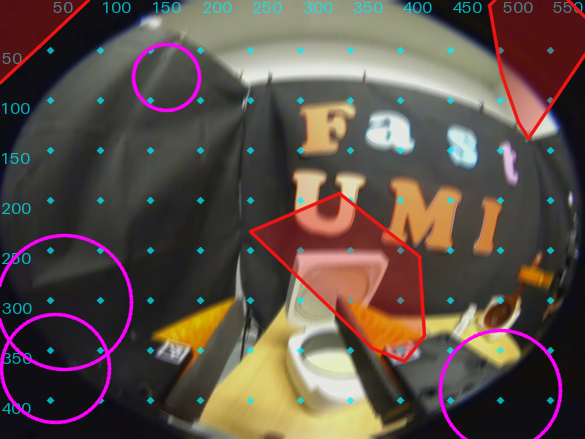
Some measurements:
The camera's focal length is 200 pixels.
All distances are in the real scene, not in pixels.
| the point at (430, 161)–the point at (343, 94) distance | 552 millimetres |
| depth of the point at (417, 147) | 675 millimetres |
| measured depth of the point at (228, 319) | 111 millimetres |
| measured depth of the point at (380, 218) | 759 millimetres |
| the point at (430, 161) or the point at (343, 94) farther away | the point at (343, 94) |
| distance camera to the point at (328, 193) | 845 millimetres |
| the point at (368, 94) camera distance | 719 millimetres |
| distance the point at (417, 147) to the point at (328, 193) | 488 millimetres |
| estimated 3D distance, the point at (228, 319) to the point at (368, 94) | 1068 millimetres |
